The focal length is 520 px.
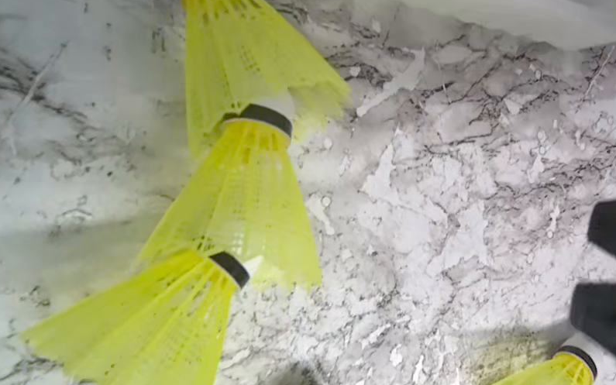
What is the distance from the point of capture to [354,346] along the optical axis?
0.818ft

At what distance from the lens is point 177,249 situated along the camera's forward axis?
0.197m

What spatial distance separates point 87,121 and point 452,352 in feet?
0.636

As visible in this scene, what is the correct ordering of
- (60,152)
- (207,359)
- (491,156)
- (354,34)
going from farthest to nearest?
(491,156), (354,34), (60,152), (207,359)

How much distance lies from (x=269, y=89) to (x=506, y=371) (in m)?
0.198

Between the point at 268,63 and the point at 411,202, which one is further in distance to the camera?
the point at 411,202

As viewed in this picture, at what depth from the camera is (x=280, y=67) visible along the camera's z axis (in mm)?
199

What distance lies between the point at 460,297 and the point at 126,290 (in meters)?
0.162

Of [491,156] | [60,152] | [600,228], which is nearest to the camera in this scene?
[600,228]

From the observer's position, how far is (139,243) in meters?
0.224

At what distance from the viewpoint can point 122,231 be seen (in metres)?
0.222

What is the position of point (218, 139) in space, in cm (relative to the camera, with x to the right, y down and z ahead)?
(-3.0, -1.7, 20.9)

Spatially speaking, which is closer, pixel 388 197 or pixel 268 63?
pixel 268 63

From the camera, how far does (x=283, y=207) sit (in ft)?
0.647

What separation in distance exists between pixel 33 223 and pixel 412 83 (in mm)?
167

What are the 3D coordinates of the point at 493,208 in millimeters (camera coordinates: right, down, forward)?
(103, 8, 273)

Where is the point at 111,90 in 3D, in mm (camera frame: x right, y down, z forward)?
(-69, -34, 222)

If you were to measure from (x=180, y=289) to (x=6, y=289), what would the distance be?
2.49 inches

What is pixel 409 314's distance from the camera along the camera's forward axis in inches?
10.15

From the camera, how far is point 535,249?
282mm

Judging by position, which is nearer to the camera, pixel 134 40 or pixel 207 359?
pixel 207 359

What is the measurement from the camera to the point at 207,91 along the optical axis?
0.199 m
